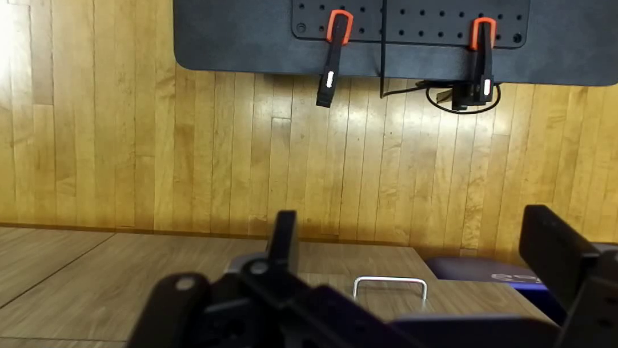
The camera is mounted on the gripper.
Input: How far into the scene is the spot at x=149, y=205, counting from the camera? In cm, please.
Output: Close to 131.6 centimetres.
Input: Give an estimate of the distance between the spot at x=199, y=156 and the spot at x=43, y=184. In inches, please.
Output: Roughly 18.5 inches.
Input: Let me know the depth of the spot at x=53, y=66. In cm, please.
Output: That's 126.1 centimetres.
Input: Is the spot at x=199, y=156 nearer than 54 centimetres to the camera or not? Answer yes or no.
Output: No.
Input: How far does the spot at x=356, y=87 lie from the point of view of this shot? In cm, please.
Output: Around 127.5 centimetres.
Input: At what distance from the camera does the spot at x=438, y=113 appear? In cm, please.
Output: Close to 128.9 centimetres.
